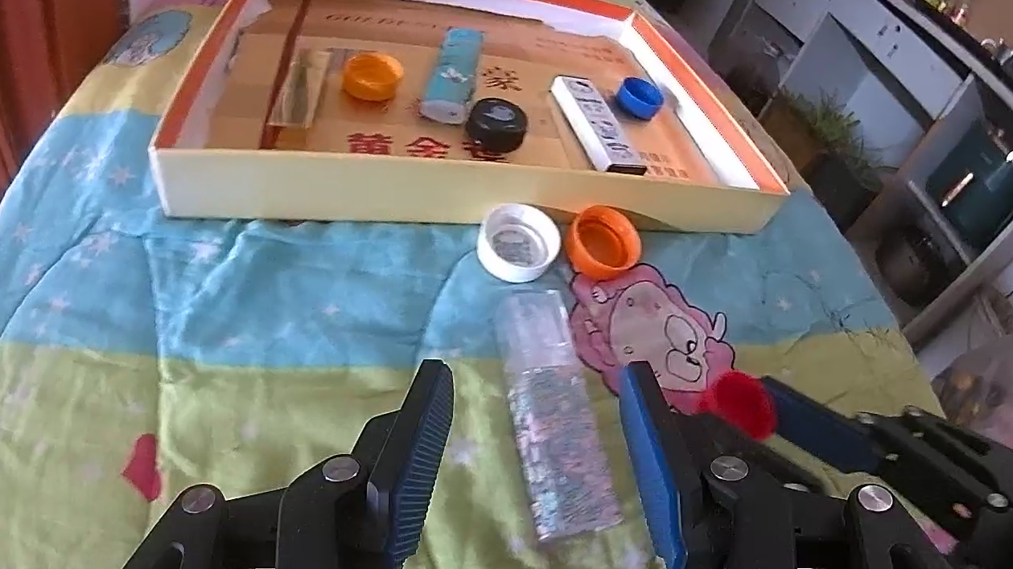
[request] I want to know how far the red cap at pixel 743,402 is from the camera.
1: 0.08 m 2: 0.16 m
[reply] 2
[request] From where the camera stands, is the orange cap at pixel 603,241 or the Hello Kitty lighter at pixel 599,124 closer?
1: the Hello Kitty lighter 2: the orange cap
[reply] 2
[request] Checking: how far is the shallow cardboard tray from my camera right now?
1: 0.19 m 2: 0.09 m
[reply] 1
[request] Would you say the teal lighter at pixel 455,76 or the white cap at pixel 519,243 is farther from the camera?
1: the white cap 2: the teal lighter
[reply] 2
